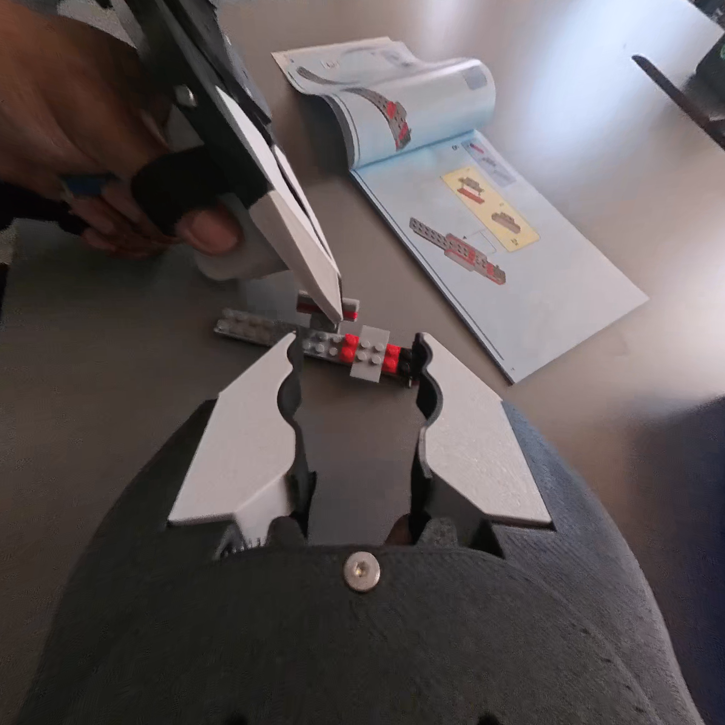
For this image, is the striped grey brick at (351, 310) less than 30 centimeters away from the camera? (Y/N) Y
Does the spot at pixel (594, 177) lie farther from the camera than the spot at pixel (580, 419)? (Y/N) Y
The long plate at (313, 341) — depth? 17.4 centimeters
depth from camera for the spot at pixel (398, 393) 17.1 centimeters
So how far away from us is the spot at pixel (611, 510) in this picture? 15.6 centimeters
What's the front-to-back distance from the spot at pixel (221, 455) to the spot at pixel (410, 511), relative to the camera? 7.5 centimeters
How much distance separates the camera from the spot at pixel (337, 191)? 22.8 centimeters
